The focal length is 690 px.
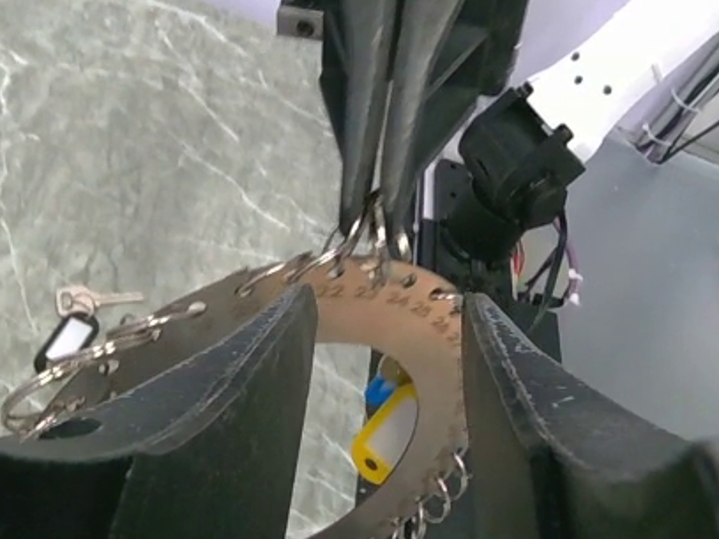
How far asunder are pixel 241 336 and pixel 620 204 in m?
0.686

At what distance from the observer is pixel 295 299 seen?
13.9cm

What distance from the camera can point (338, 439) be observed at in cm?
45.6

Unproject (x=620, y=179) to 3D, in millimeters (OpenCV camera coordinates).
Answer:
(296, -102, 758)

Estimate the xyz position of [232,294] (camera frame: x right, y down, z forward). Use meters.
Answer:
(-0.030, 0.006, 0.168)

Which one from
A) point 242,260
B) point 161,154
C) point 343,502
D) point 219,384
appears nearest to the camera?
point 219,384

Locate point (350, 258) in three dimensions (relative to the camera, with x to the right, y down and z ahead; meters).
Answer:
(-0.002, -0.003, 0.170)

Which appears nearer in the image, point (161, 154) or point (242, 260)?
point (242, 260)

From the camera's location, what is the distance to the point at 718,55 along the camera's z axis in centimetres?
71.6

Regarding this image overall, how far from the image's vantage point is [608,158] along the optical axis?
77.6 cm

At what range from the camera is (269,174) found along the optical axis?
585mm

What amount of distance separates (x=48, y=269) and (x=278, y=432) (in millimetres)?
398

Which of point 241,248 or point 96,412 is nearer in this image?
point 96,412

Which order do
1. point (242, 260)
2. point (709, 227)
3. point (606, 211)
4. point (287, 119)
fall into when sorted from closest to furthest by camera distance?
1. point (242, 260)
2. point (287, 119)
3. point (606, 211)
4. point (709, 227)

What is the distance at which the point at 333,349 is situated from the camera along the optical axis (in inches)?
19.57

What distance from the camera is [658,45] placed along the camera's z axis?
0.447 metres

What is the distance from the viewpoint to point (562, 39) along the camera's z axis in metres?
0.755

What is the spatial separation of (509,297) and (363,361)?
0.149 metres

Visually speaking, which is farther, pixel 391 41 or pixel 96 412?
pixel 391 41

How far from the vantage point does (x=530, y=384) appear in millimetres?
93

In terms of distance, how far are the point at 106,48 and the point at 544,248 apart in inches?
17.06

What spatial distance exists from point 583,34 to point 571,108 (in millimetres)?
328

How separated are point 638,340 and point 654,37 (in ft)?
0.896
